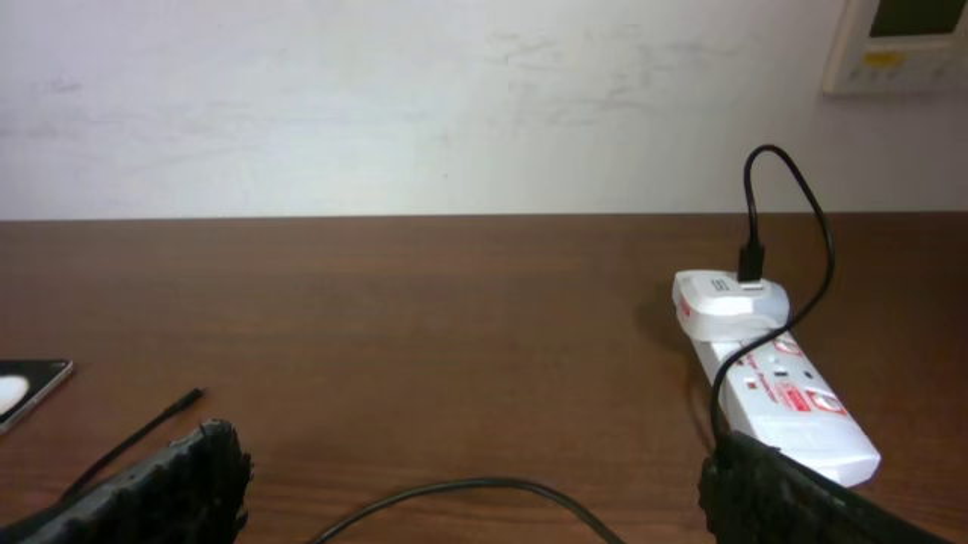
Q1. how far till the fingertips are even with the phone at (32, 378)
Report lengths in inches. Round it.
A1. 9in

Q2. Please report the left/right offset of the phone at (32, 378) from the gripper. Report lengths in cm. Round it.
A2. left: 35cm

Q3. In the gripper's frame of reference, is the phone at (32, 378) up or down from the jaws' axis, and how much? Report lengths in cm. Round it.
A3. down: 16cm

